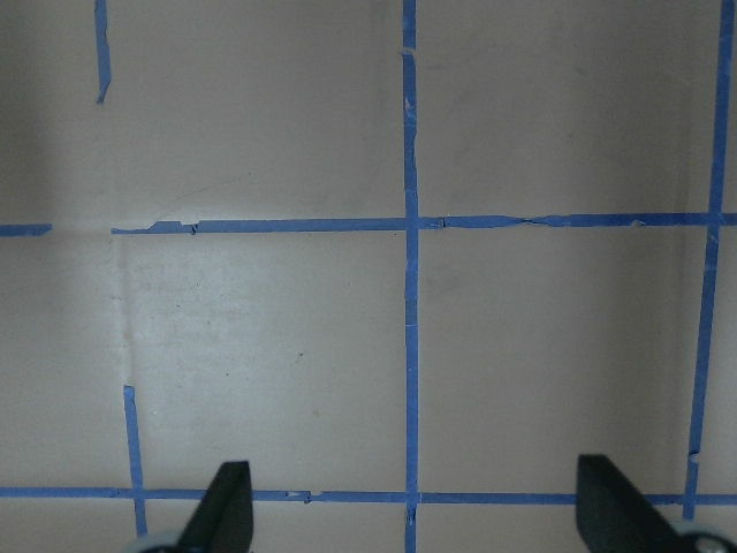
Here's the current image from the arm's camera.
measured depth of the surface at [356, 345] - 45.2 centimeters
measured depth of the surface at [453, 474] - 46.5 centimeters
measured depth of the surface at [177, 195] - 44.0 centimeters
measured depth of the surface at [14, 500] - 49.1 centimeters
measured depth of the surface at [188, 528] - 11.3 centimeters
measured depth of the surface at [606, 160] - 41.9 centimeters
